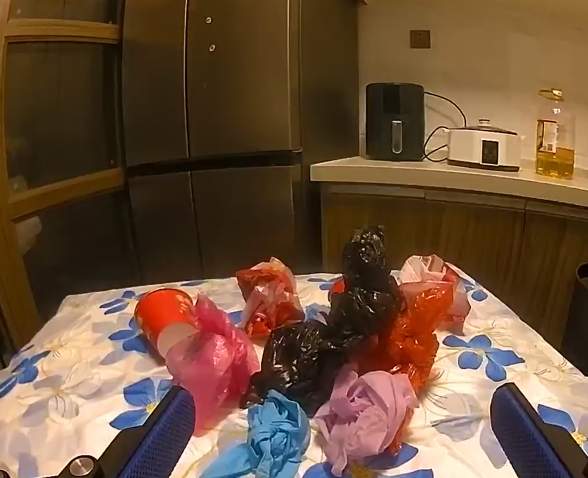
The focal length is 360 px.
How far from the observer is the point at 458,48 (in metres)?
1.261

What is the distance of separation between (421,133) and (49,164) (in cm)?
136.1

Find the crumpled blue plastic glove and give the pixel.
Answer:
(260, 456)

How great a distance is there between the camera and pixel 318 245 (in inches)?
45.43

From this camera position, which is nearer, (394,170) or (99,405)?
(99,405)

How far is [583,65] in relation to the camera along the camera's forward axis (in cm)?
102.5

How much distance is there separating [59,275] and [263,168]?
83.6 centimetres

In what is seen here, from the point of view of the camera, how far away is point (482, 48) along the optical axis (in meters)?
1.214

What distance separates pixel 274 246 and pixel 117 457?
1.000 m

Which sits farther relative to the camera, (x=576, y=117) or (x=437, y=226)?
(x=576, y=117)

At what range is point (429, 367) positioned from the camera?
0.292 metres

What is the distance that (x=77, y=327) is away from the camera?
46.1cm

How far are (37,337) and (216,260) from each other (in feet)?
2.367

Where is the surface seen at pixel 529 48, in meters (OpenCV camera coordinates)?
(0.933, -0.855, 1.123)

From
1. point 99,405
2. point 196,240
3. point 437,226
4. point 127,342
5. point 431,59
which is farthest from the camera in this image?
point 431,59

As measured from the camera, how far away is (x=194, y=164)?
1110 mm

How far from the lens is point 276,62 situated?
2.978 ft

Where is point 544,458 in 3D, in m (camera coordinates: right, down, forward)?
(0.058, 0.050, 0.058)
